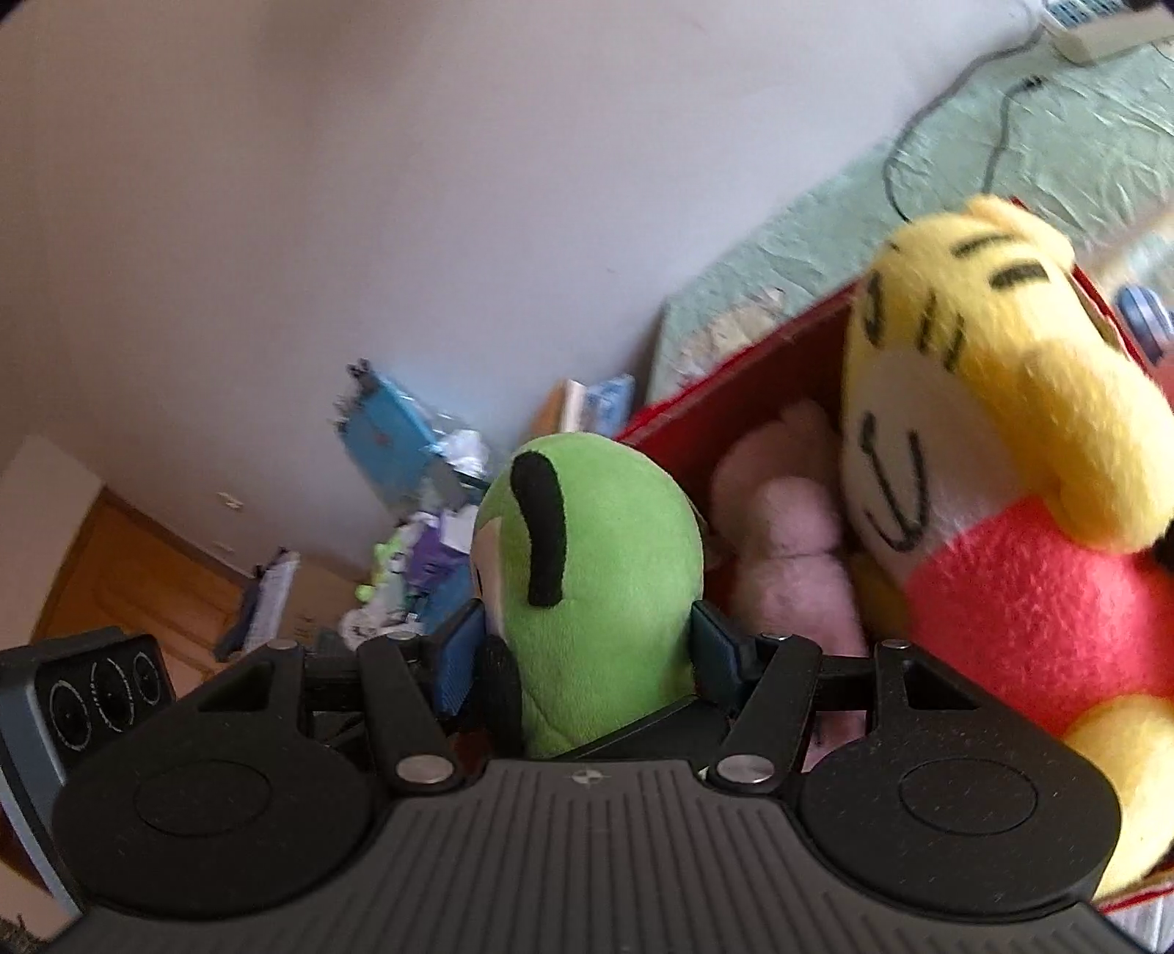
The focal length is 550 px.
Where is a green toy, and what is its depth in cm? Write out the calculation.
Location: (588, 538)
Edge pixels: (486, 615), (702, 549)
Span in pixels = √((702 − 486)² + (615 − 549)²) = 226 px
True span ≈ 6.0 cm
Distance = focal length × true span / span in pixels = 550 × 6.0 / 226 = 14.6 cm
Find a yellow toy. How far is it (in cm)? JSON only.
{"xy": [1009, 448], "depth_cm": 8.7}
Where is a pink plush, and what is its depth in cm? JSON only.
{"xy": [776, 485], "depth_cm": 17.7}
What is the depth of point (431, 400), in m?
0.894
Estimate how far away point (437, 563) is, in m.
0.825
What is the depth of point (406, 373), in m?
0.856
